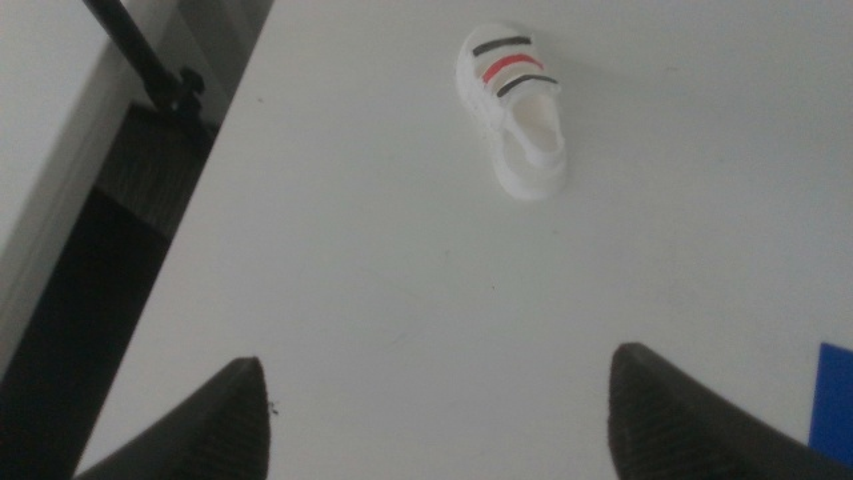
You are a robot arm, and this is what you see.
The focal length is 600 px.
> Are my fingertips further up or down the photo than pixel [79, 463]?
Up.
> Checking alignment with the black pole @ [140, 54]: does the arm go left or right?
Left.
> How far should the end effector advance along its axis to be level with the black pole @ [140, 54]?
Around 330 millimetres.
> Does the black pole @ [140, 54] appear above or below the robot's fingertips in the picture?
Above.
